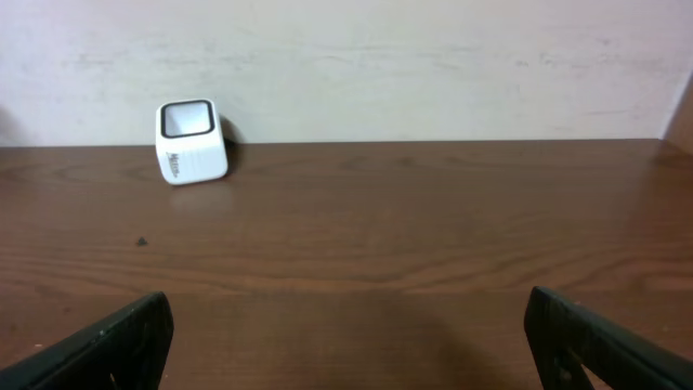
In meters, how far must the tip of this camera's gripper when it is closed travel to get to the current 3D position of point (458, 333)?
0.221

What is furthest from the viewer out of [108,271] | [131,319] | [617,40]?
[617,40]

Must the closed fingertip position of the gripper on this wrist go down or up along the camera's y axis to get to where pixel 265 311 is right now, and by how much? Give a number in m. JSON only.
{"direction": "down", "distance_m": 0.067}

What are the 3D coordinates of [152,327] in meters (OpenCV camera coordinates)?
(-0.046, 0.032, 0.083)

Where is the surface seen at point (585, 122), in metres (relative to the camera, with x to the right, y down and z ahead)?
(0.416, -0.121, 0.599)

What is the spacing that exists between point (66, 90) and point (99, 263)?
0.389 metres

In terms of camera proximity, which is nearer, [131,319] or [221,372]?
[131,319]

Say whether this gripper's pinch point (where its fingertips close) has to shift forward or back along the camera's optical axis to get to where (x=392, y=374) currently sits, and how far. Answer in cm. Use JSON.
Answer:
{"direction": "forward", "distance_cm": 15.7}

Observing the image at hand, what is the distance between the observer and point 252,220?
0.419 m

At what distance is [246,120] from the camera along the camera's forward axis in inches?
23.72

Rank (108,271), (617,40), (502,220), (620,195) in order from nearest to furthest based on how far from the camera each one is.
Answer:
1. (108,271)
2. (502,220)
3. (620,195)
4. (617,40)

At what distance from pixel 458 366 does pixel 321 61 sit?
463mm

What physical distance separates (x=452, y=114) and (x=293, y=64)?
0.898ft

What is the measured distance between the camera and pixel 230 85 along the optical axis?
57.2cm

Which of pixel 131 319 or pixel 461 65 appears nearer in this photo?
pixel 131 319

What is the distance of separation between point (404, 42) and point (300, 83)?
17.5 cm

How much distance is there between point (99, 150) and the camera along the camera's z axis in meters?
0.606

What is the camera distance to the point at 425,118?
1.960ft

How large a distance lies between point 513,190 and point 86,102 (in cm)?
68.9

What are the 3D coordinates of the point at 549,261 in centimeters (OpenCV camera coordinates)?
(20.6, 6.8, 34.9)

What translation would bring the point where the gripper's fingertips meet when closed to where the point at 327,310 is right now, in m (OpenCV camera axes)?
(-0.013, 0.066, 0.207)

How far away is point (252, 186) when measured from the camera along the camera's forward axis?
1.604 ft

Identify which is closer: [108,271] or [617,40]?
[108,271]

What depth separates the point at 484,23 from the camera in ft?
1.718

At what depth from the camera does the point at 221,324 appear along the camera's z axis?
292 mm

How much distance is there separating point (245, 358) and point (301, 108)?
1.381 feet

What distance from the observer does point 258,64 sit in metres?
0.556
